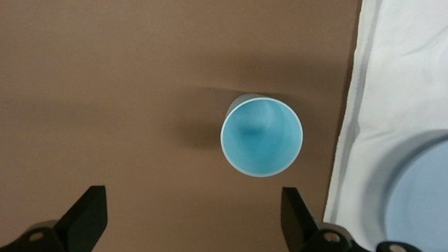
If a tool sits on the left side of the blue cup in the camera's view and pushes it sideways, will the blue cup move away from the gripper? yes
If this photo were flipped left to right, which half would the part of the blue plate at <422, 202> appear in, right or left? left
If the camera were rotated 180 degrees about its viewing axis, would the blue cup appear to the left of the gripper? yes
